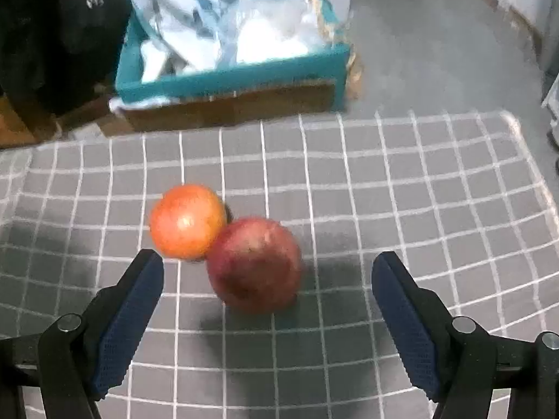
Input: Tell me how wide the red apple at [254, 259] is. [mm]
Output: 67 mm
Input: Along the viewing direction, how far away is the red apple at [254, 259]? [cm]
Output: 22.4 cm
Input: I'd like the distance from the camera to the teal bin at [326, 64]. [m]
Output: 0.464 m
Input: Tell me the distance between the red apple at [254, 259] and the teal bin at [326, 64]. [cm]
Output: 33.4 cm
